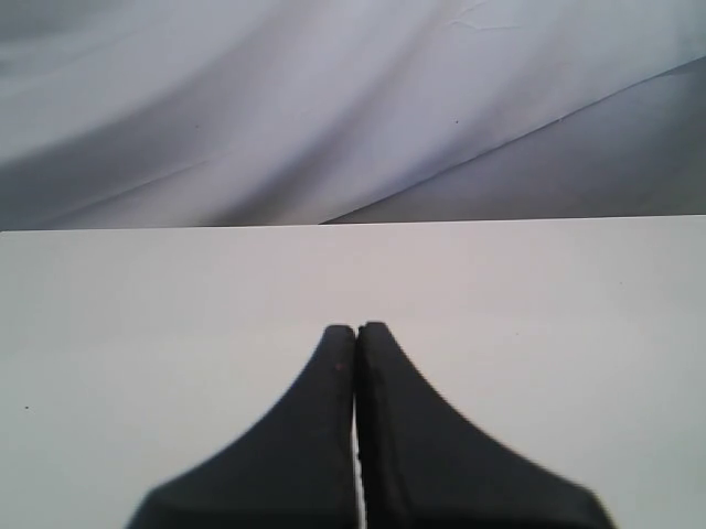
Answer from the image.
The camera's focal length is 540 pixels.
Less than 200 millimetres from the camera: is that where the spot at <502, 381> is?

no

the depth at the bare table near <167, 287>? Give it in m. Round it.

Approximately 0.57 metres.

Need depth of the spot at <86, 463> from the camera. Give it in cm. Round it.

Approximately 36 centimetres.

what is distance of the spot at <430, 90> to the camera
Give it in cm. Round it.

It's about 87 centimetres away.

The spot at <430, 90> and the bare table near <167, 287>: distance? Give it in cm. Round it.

I'd say 52 centimetres.

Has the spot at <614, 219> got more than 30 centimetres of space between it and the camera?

yes

